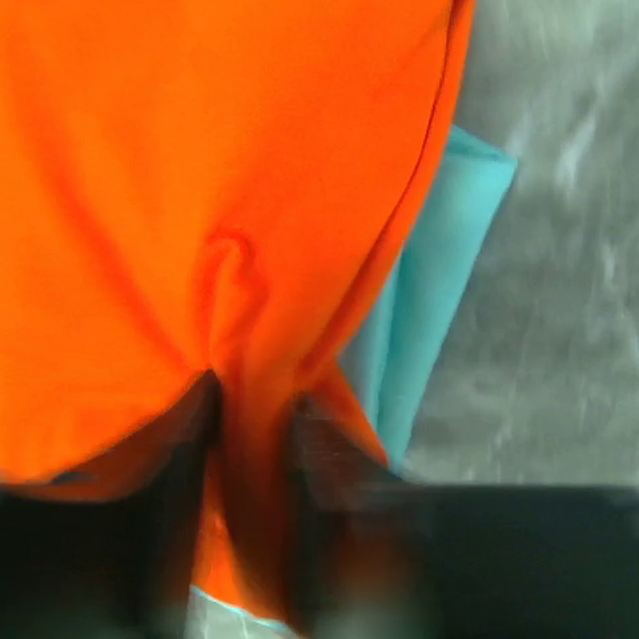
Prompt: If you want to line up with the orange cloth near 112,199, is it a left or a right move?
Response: Left.

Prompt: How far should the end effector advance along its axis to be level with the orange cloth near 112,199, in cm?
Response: About 5.3 cm.

